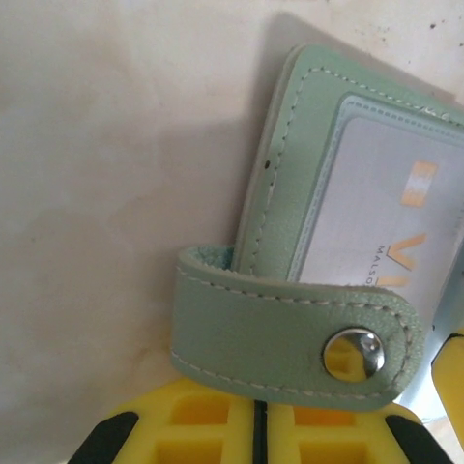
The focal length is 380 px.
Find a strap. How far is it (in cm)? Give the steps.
Pixel: (250, 335)
Opposite edges: (175, 305), (415, 370)
Size in the image = sqrt((415 - 175)^2 + (370 - 305)^2) = 249 px
Actual size ≈ 4.3 cm
Distance from the camera = focal length * actual size / size in the image = 380 * 4.3 / 249 = 6.6 cm
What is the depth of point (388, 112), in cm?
8.5
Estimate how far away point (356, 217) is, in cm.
8.9
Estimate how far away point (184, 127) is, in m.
0.069
